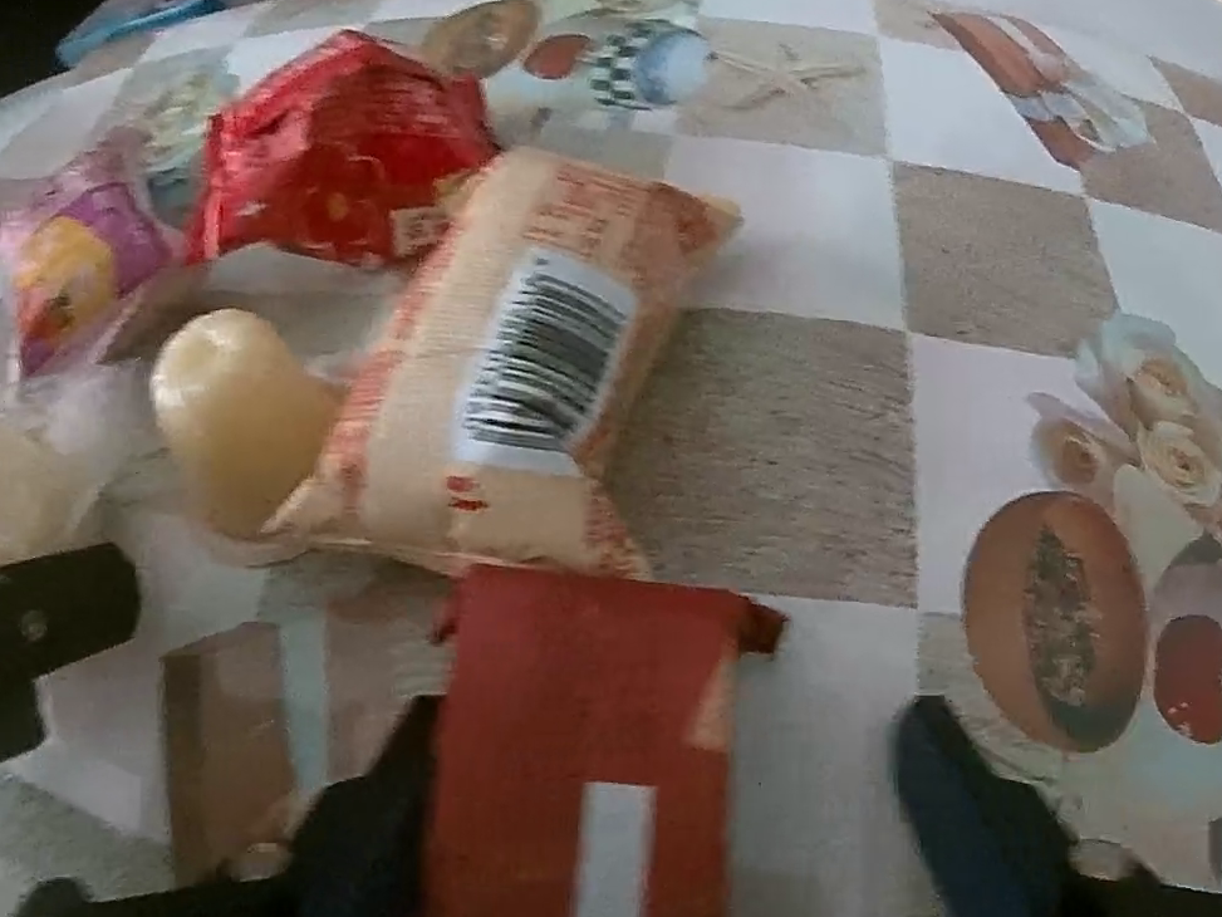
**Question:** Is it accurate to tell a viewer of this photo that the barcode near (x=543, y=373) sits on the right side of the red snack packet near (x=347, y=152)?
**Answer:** Yes

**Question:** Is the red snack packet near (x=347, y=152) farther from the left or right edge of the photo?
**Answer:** Right

